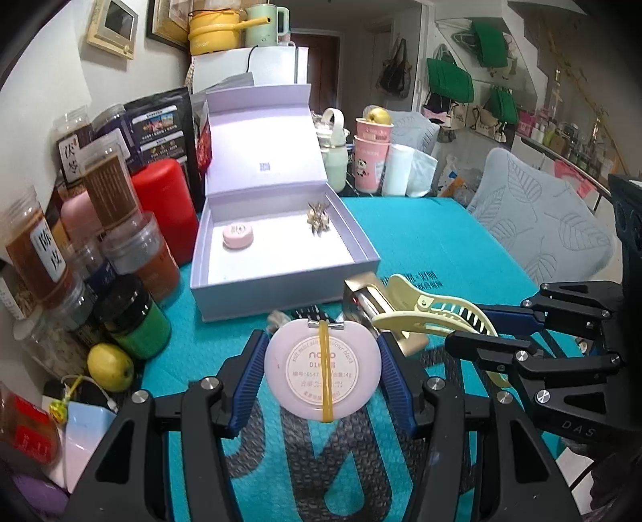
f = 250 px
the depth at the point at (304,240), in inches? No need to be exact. 15 in
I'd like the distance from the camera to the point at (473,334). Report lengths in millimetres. 116 mm
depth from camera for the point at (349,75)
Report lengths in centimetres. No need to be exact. 264 cm
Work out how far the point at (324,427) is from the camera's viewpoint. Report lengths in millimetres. 194 mm
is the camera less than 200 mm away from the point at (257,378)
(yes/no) yes
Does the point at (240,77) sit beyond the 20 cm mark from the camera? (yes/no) yes
